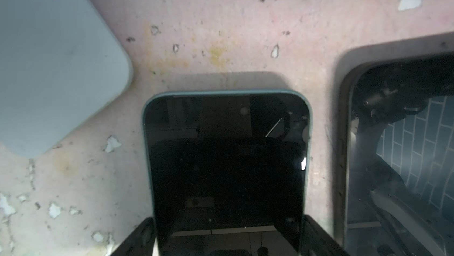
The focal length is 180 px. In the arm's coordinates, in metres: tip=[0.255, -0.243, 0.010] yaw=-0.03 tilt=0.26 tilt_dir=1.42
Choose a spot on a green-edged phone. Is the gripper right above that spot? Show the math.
Green-edged phone: pixel (226, 166)
Where the gripper would land: (224, 224)
Gap right in the picture ≈ 0.001 m
Gap up in the picture ≈ 0.033 m
Picture right, in the arm's axes = (cos(yaw), sin(yaw)) = (cos(-0.03), sin(-0.03)) = (1.000, -0.030)
Picture up, in the arm's axes = (-sin(yaw), cos(yaw)) = (0.030, 1.000)
Move = gap right × picture right + gap up × picture up = 0.001 × (1.000, -0.030) + 0.033 × (0.030, 1.000) = (0.002, 0.033) m
New position = tip + move = (0.255, -0.243) + (0.002, 0.033) = (0.257, -0.210) m
Length of the move = √(0.002² + 0.033²) = 0.033 m
Lined up (within 0.02 m)? 0.033 ≥ 0.02, so no
